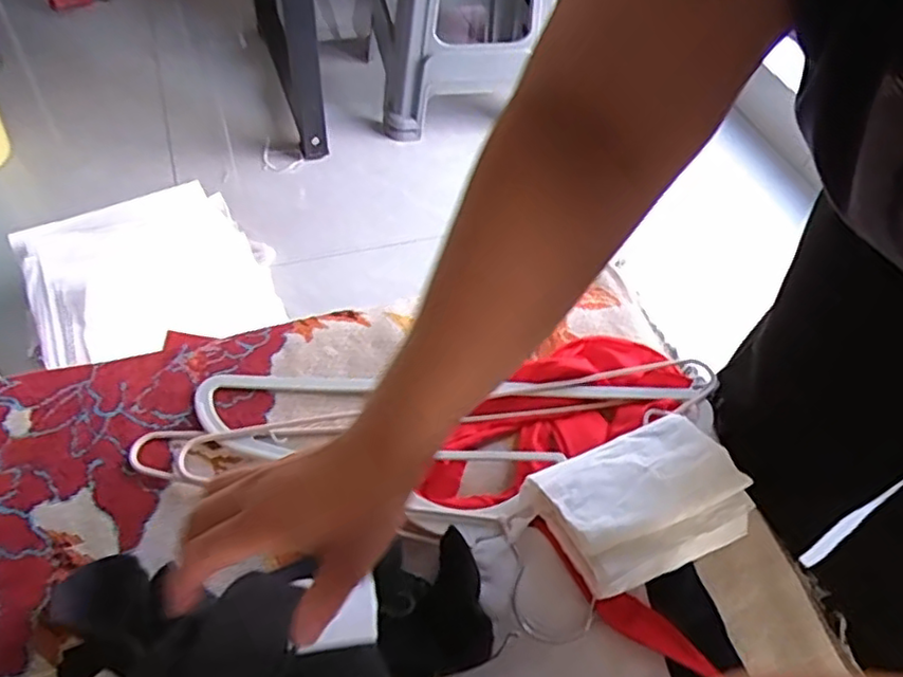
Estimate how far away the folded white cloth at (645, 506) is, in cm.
46.8
